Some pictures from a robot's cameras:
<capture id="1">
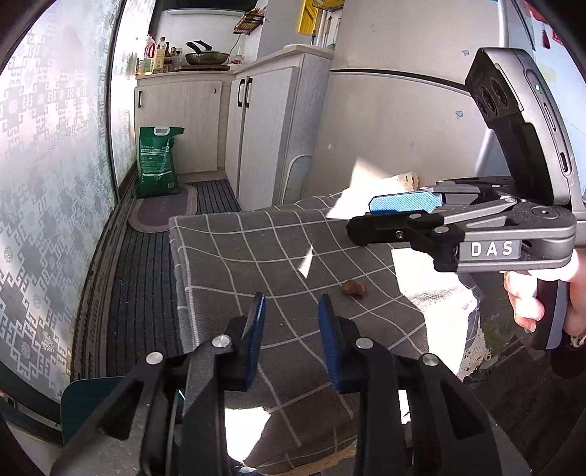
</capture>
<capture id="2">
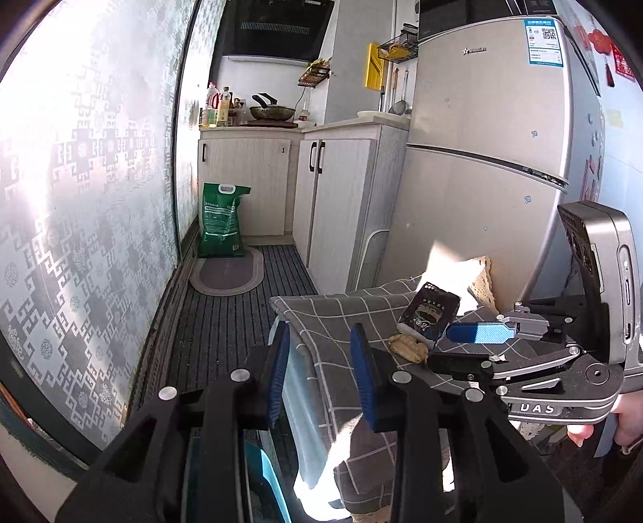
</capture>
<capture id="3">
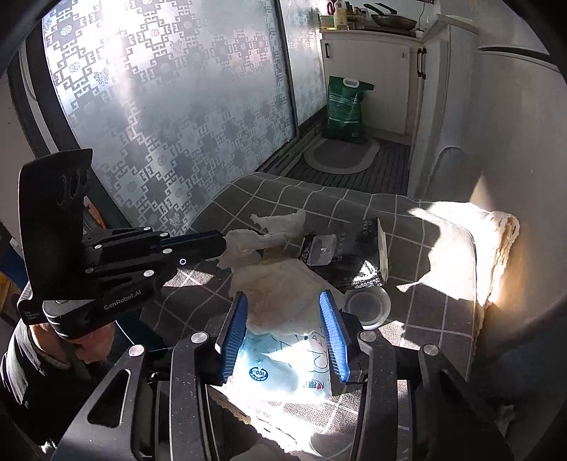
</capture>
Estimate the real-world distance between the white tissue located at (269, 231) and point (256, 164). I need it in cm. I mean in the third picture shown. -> 75.0 centimeters
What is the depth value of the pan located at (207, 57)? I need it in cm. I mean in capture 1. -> 99.9 centimeters
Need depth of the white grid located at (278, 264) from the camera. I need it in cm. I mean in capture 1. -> 20.1 centimeters
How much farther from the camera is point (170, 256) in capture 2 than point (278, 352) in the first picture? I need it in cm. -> 73.8 centimeters
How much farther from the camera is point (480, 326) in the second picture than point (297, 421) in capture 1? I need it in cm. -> 7.4 centimeters
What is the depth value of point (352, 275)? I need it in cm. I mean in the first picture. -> 20.6 centimeters
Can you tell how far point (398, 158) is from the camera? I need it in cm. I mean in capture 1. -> 30.8 centimeters
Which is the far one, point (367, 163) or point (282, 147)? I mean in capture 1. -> point (282, 147)
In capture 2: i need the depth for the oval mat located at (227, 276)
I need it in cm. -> 116.4 centimeters
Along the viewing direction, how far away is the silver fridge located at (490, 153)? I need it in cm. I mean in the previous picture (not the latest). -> 29.7 centimeters
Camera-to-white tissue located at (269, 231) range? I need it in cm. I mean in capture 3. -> 18.4 centimeters
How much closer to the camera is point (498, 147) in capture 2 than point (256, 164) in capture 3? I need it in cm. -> 58.4 centimeters
